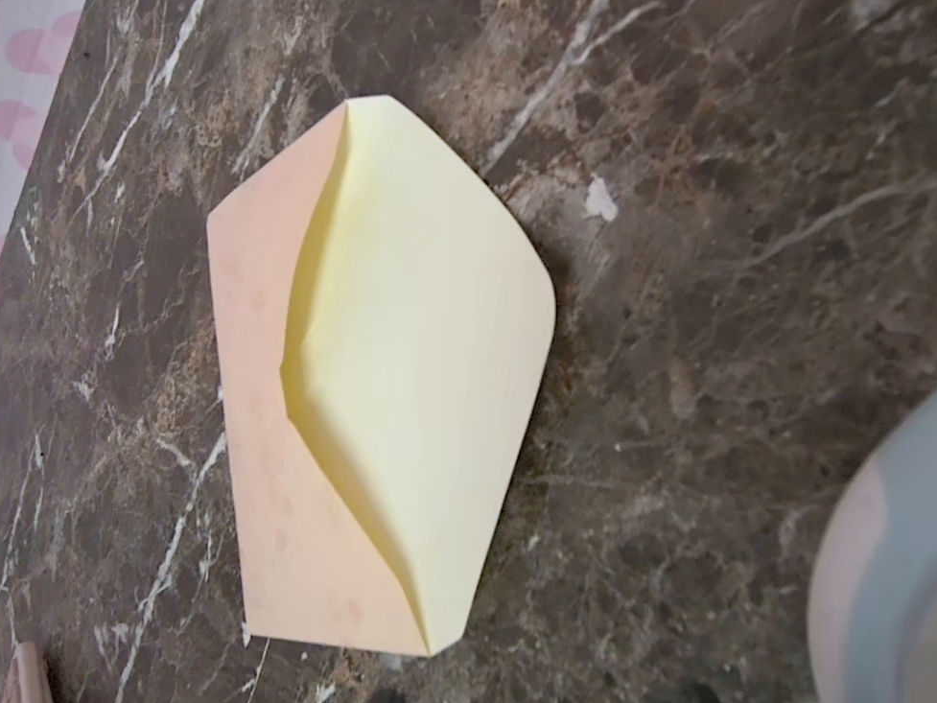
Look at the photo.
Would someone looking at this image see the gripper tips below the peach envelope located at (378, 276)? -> Yes
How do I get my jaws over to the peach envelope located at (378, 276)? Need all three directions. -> Left by 4.6 centimetres, then up by 0.4 centimetres, then forward by 11.9 centimetres
